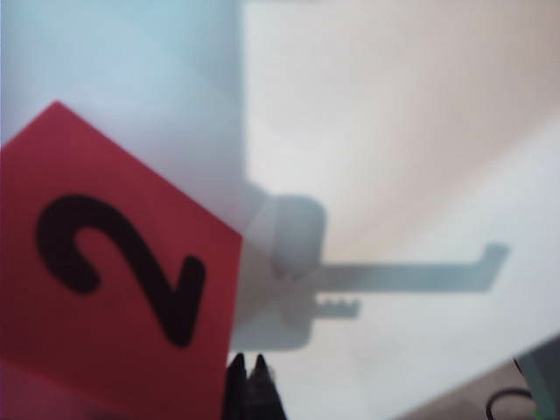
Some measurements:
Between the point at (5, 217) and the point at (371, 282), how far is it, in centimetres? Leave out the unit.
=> 8.9
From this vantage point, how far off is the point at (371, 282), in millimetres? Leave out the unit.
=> 115
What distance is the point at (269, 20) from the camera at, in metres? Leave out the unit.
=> 0.072
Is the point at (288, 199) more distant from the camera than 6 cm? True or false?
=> true
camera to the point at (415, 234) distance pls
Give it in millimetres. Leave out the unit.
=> 104
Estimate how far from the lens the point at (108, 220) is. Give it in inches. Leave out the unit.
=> 2.9
